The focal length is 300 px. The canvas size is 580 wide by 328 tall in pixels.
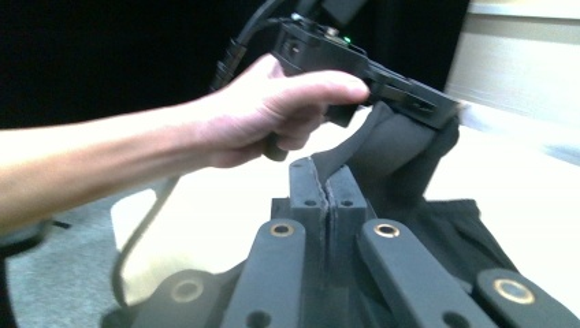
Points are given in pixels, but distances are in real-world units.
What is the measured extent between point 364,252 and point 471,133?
568 millimetres

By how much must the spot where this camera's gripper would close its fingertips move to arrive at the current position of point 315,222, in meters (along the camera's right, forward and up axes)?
(-0.002, -0.031, -0.007)

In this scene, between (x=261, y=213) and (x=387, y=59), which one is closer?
(x=261, y=213)

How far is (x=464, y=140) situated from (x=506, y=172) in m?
0.101

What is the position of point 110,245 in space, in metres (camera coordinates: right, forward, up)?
(-0.784, 1.294, -0.354)

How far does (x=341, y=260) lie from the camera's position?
3.31 inches

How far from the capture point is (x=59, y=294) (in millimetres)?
1101

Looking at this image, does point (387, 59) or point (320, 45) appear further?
point (387, 59)

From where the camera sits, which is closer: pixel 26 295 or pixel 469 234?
pixel 469 234

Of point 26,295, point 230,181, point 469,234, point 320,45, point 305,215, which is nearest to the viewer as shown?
point 305,215

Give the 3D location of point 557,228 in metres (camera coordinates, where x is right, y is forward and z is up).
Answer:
(0.313, 0.343, -0.075)

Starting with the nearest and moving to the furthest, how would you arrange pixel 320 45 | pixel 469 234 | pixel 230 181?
pixel 320 45 → pixel 469 234 → pixel 230 181

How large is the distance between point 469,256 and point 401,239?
1.035ft

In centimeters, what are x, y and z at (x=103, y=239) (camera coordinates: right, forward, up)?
(-83.1, 132.1, -33.7)

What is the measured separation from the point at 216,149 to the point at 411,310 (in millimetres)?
198

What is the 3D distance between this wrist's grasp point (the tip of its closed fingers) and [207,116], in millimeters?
127

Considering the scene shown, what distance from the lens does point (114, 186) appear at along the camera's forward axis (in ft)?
0.734

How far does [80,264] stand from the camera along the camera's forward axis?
121.2 centimetres

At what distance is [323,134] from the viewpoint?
57.5 cm

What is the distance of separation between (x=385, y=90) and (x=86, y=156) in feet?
0.697

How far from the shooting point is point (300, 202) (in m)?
0.082

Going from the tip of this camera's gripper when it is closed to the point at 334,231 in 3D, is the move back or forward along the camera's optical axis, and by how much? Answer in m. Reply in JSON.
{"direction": "back", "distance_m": 0.029}

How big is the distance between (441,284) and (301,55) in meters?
0.167

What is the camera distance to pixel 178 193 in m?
0.460

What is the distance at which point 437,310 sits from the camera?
0.048 meters

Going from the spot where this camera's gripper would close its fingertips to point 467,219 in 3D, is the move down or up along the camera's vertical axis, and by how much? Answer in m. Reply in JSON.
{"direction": "down", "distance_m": 0.059}

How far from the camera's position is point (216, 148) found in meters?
0.227
